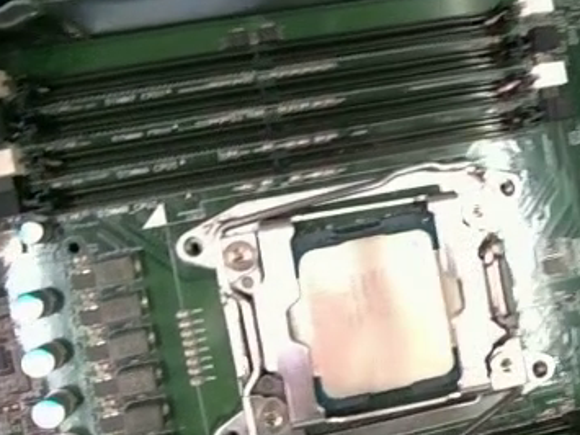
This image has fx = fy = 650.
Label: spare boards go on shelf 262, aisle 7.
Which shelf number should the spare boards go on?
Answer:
The spare boards should go on shelf 262.
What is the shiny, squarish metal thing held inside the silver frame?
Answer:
It looks like a computer processor sitting in its socket.
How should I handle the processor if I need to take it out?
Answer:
Ground yourself first, release the retaining levers gently, and lift it by its edges without touching the contacts underneath.
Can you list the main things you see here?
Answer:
I can see a green circuit board, a processor in a metal socket frame, a row of long dark memory slots, and some small round capacitors.
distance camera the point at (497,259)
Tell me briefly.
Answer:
About 7.3 inches.
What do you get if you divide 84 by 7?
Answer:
12
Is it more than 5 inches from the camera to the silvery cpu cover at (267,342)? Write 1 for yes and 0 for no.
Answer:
1
